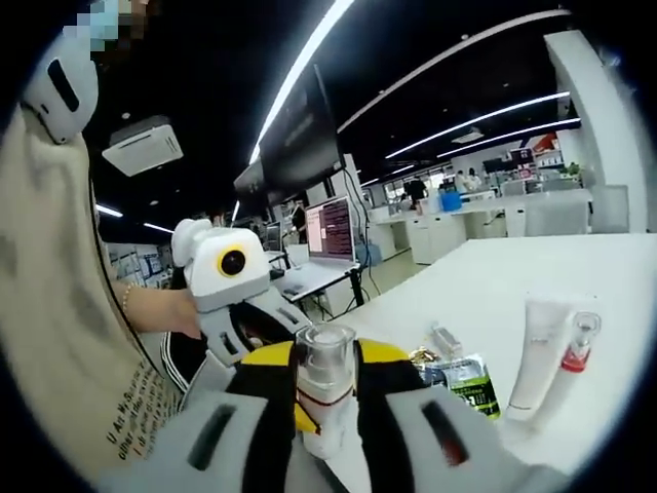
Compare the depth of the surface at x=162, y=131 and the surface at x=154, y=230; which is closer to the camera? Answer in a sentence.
Measured from the camera, the closer of the surface at x=162, y=131 and the surface at x=154, y=230 is the surface at x=162, y=131.
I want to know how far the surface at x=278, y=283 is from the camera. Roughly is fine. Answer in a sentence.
As far as I can tell, the surface at x=278, y=283 is 0.8 meters from the camera.
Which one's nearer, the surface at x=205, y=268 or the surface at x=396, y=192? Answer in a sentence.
Of the surface at x=396, y=192 and the surface at x=205, y=268, the one nearer the lens is the surface at x=205, y=268.
